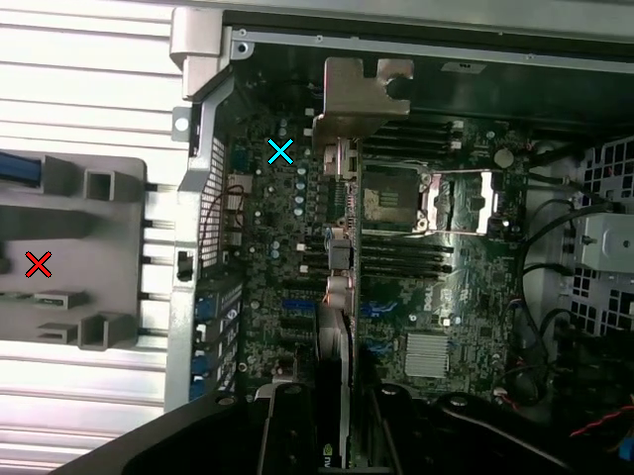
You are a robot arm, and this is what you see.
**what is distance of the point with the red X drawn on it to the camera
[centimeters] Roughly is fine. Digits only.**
42

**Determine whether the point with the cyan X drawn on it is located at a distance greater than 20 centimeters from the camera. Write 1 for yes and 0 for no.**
1

